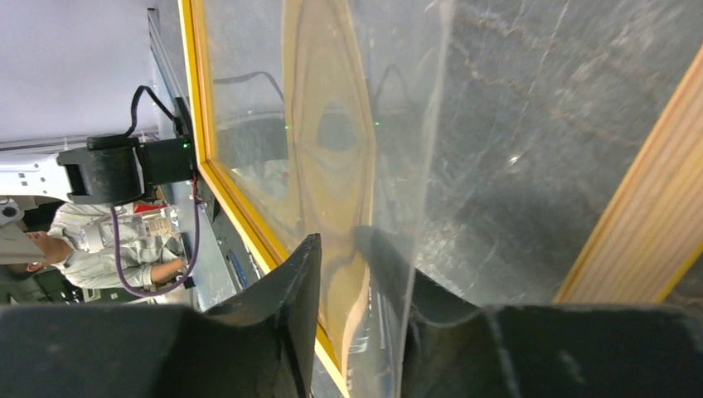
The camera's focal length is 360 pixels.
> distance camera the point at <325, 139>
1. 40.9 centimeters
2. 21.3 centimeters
2. 21.3 centimeters
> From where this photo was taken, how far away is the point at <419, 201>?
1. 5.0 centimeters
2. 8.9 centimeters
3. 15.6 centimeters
3. 15.6 centimeters
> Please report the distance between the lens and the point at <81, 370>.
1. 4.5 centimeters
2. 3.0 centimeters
2. 3.0 centimeters
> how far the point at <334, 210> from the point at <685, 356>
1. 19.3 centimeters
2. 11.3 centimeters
1. 19.3 centimeters
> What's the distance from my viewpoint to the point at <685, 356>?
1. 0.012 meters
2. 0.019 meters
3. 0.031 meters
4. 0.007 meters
3. 0.031 meters
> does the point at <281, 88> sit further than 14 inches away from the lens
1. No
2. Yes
1. No
